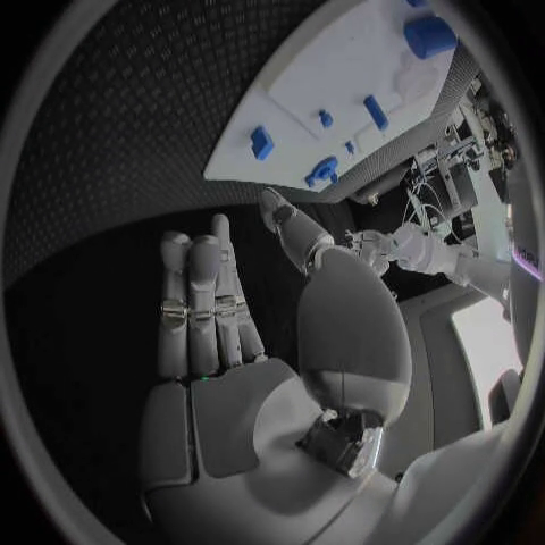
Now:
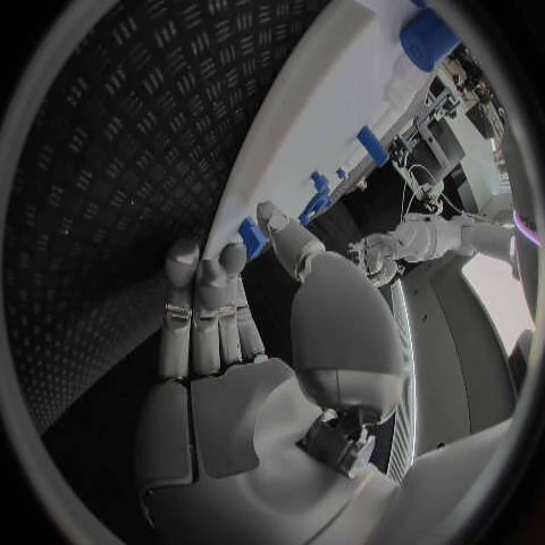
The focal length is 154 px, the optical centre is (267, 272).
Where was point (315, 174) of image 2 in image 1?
[323, 113]
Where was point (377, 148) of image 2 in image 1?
[378, 113]
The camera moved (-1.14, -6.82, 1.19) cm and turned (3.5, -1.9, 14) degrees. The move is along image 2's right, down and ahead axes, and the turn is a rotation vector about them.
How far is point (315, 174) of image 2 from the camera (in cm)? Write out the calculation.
Match in image 1: (323, 113)
Lens distortion: too large to triangulate
Estimated depth ≈ 11.5 cm
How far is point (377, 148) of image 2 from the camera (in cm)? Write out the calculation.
Match in image 1: (378, 113)
Lens distortion: too large to triangulate
Estimated depth ≈ 10.2 cm
